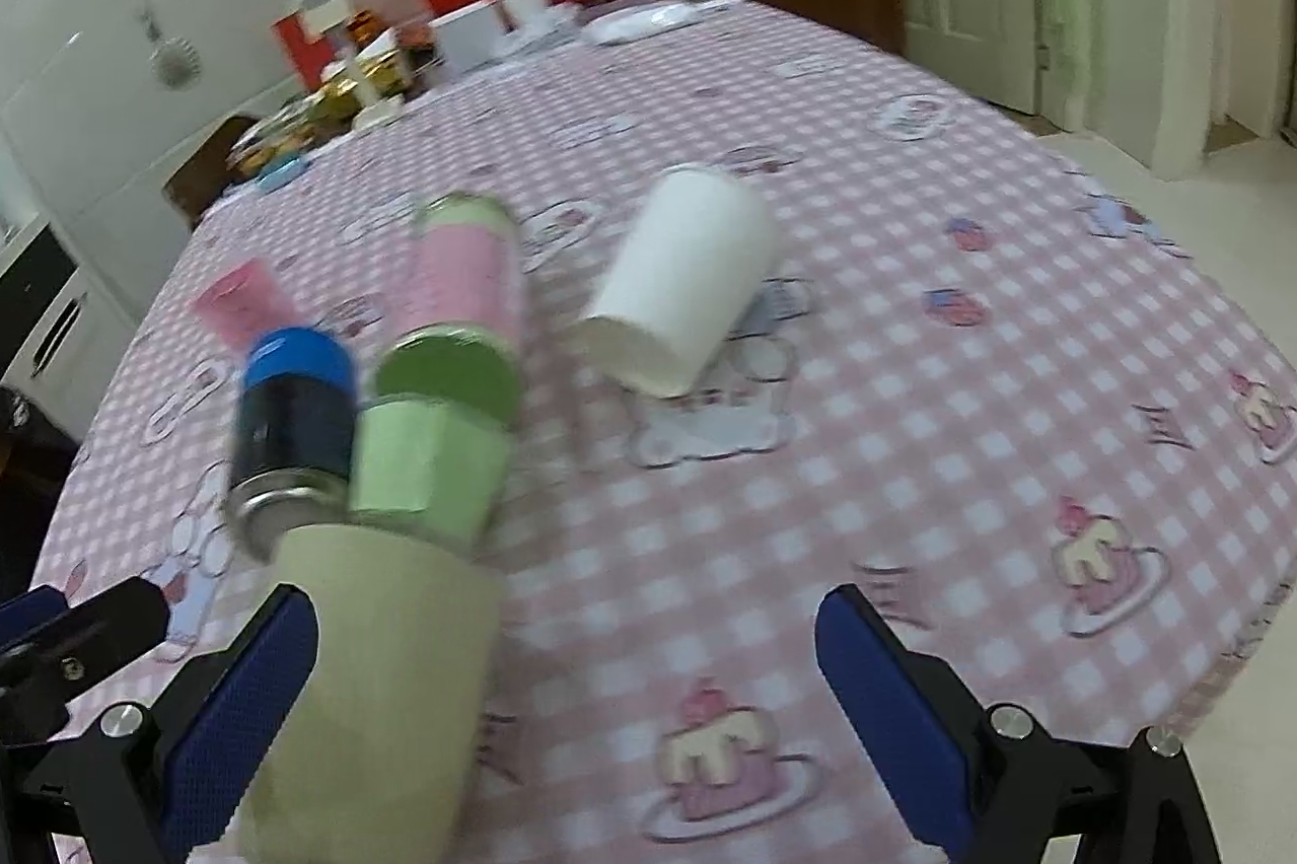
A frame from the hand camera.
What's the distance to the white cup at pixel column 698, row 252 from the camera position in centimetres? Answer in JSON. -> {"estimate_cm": 25}
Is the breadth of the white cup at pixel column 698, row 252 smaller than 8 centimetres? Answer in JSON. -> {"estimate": true}
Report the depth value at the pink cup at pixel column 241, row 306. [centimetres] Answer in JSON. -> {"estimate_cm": 37}
